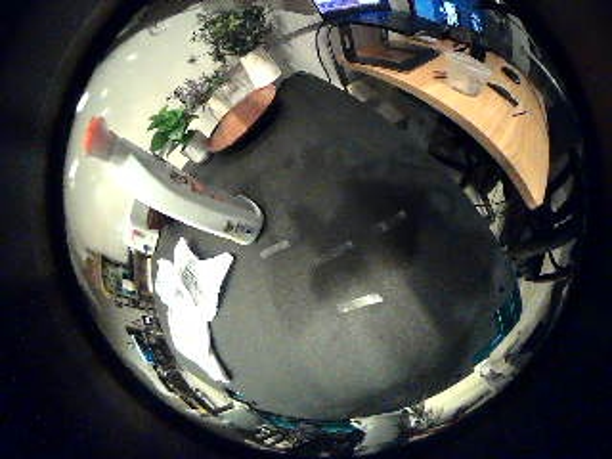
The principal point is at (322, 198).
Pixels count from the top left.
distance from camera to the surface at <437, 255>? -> 4.8 in
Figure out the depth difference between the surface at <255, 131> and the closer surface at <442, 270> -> 8.4 in
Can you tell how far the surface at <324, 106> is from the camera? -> 10.9 in
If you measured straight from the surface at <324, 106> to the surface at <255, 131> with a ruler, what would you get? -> 7.3 in
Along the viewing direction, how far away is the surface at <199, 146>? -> 13.1 in
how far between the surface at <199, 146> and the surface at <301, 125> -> 13.3 in
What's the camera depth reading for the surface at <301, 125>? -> 10.7 in
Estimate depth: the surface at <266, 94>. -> 13.2 in
